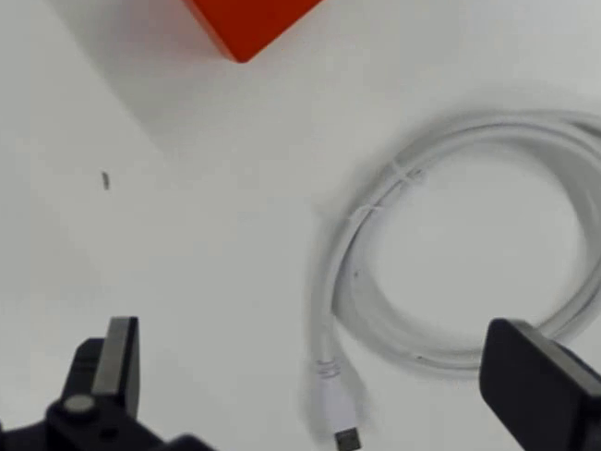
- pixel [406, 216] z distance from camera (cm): 28.4
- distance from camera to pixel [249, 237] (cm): 27.3
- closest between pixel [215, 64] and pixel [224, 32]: pixel [224, 32]
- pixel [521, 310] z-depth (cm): 30.9
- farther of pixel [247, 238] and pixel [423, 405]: pixel [423, 405]
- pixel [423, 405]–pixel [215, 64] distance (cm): 18.7
